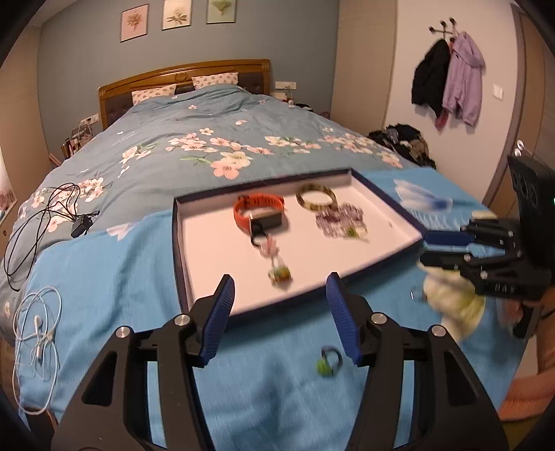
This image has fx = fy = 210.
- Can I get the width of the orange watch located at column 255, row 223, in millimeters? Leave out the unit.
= 62
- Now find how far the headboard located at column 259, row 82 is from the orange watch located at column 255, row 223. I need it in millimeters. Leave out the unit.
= 2156
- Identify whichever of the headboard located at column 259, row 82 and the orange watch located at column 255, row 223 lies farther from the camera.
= headboard
